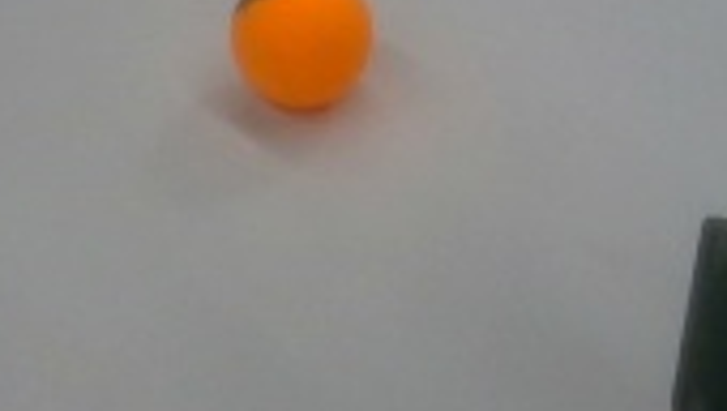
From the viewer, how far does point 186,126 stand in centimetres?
27.1

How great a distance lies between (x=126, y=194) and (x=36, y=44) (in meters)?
0.07

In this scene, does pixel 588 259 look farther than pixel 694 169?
No

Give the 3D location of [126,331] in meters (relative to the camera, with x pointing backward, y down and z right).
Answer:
(-0.221, 0.031, -0.058)

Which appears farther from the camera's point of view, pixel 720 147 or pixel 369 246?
pixel 720 147

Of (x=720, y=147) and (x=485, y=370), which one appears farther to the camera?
(x=720, y=147)

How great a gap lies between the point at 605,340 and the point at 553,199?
4.6 centimetres

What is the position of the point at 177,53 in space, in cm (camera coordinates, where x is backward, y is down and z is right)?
(-29.3, -4.9, -6.0)

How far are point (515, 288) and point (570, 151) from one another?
5.6cm

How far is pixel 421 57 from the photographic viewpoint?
0.30 metres

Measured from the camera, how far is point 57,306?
22.4 centimetres

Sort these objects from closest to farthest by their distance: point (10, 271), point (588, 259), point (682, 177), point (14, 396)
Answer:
point (14, 396) → point (10, 271) → point (588, 259) → point (682, 177)

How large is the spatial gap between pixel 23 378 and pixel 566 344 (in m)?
0.13

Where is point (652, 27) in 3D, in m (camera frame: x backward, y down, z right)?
(-0.320, -0.058, 0.093)

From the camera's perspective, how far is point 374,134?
10.85 inches

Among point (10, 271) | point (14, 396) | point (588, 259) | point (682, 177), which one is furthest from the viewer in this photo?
point (682, 177)

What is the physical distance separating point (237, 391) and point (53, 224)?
0.07m

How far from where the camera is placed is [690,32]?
1.050 ft

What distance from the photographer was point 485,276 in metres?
0.24

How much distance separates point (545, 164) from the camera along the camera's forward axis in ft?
0.90

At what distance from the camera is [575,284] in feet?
0.80

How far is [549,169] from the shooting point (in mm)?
272

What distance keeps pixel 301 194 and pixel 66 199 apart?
65mm
